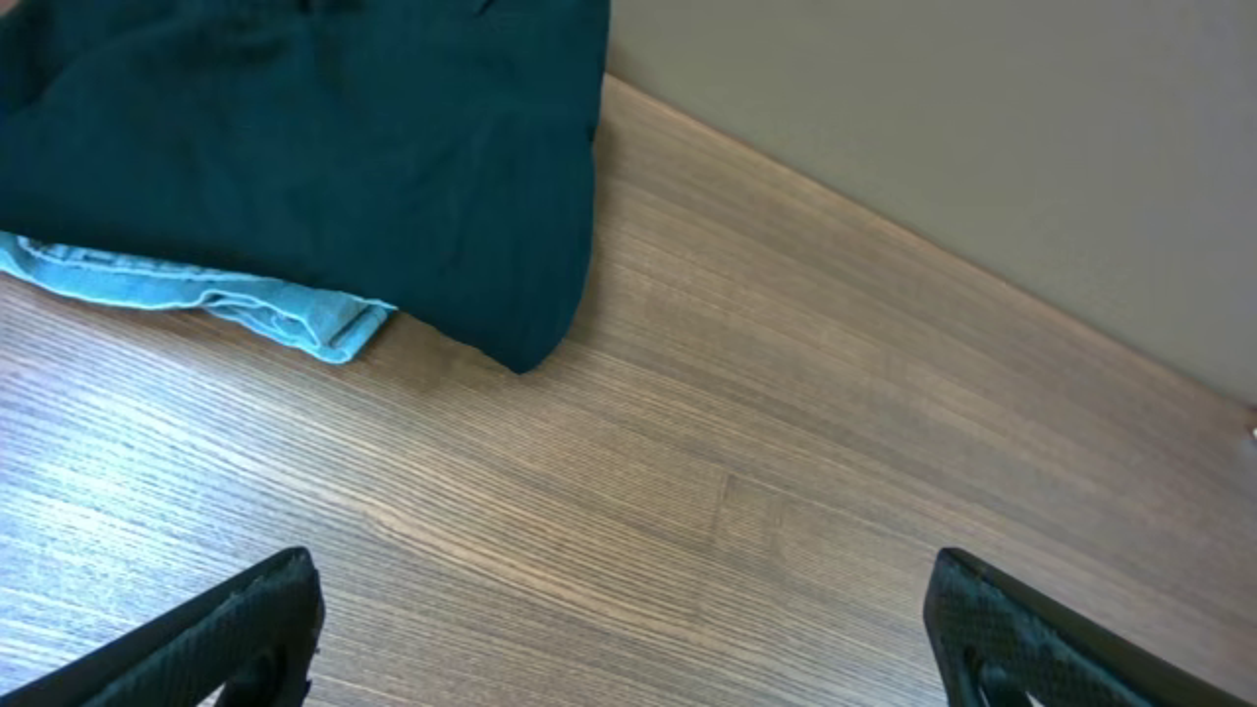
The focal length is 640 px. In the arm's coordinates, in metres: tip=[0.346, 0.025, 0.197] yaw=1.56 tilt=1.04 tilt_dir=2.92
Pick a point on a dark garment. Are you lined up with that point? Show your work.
Dark garment: pixel (295, 160)
Where the gripper would land if it went straight down: (455, 683)
Gap right in the image ~ -0.105 m
Gap up in the image ~ 0.193 m
Image right, in the arm's axes = (cos(yaw), sin(yaw)) = (cos(1.56), sin(1.56)) = (0.011, 1.000)
Image up, in the arm's axes = (-sin(yaw), cos(yaw)) = (-1.000, 0.011)
Move = gap right * image right + gap up * image up = -0.105 * (0.011, 1.000) + 0.193 * (-1.000, 0.011) = (-0.194, -0.103) m
New position = tip + move = (0.346, 0.025) + (-0.194, -0.103) = (0.152, -0.078) m
Distance to move = sqrt((-0.194)**2 + (-0.103)**2) = 0.220 m
Lined up (within 0.02 m)? 0.220 >= 0.02, so no
